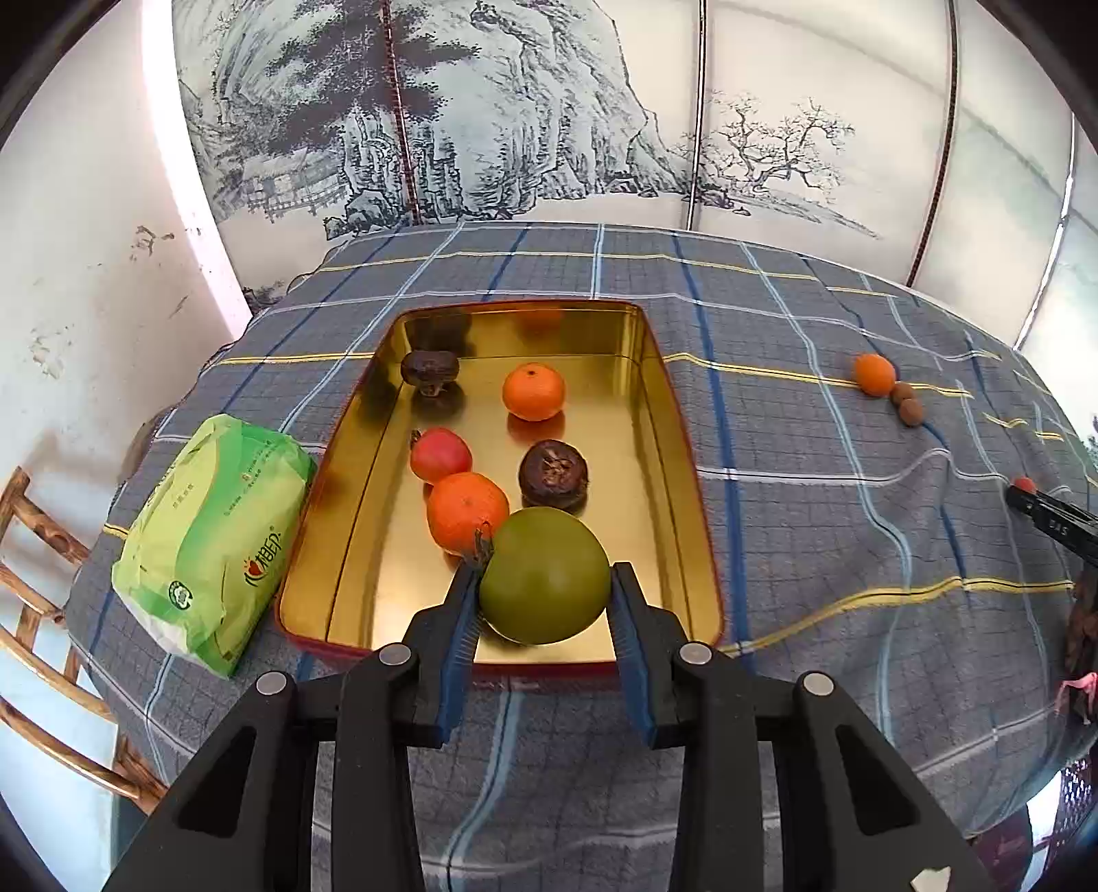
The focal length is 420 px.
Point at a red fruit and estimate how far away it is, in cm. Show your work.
Pixel: (440, 454)
Opposite edges: (409, 465), (466, 443)
Size in pixels = √((466 − 409)² + (465 − 443)²) = 61 px
Physical size ≈ 3.3 cm
Depth = focal length × physical size / size in pixels = 420 × 3.3 / 61 = 22.7 cm
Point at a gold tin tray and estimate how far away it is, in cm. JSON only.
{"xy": [658, 426], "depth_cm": 24.3}
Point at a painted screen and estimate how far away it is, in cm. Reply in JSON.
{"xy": [480, 116], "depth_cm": 50.6}
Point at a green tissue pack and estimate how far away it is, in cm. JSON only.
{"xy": [208, 536], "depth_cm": 15.6}
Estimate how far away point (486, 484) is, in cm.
19.9
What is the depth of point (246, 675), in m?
0.161
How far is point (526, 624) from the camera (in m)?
0.097
